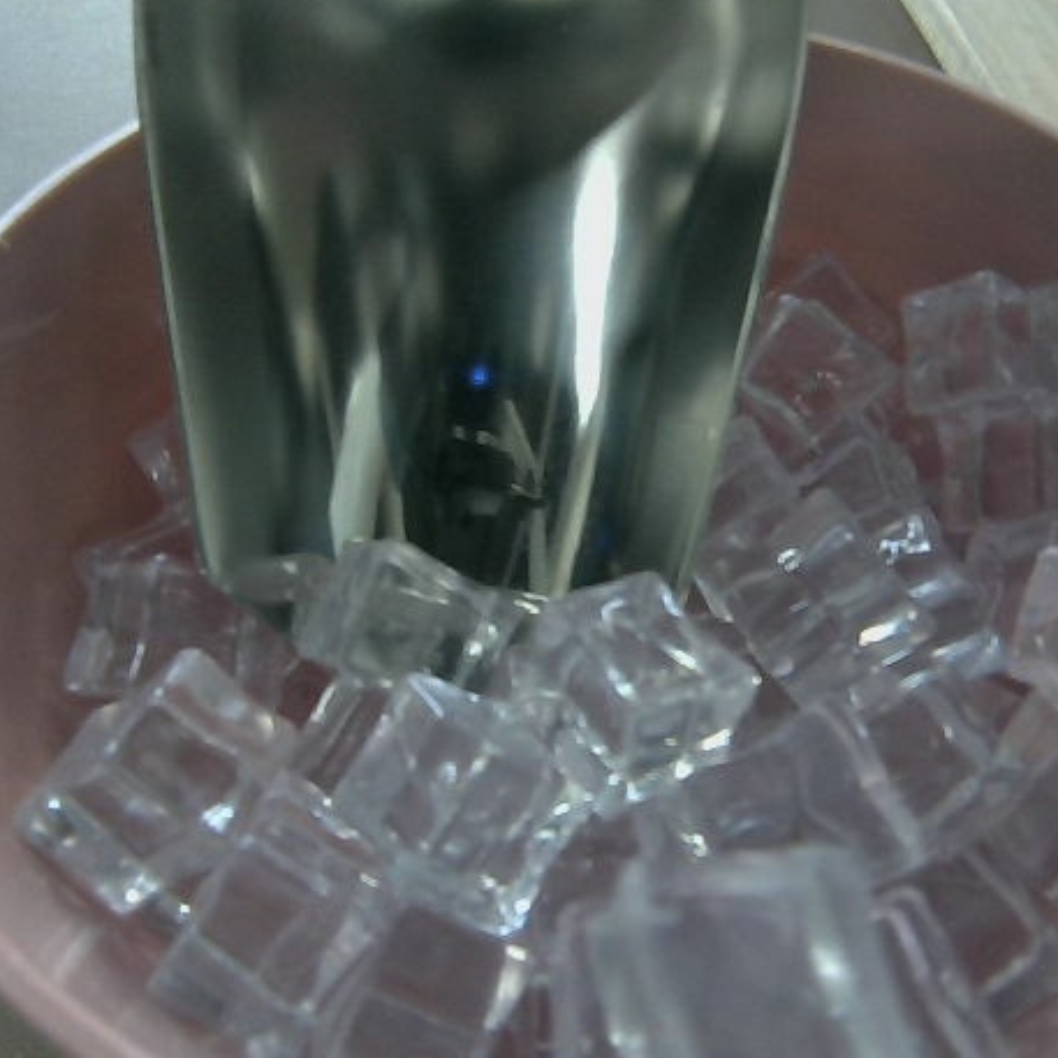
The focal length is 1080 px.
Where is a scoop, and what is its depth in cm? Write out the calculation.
Pixel: (471, 179)
Endpoints: (163, 270), (760, 270)
Apparent size = 760 - 163 = 597 px
Actual size ≈ 9.6 cm
Distance from the camera = focal length · actual size / apparent size = 1080 · 9.6 / 597 = 17.4 cm
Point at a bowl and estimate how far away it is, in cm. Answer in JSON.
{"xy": [8, 403], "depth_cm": 18.4}
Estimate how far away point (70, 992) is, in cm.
11.9
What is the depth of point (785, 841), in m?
0.14
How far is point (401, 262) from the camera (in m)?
0.17
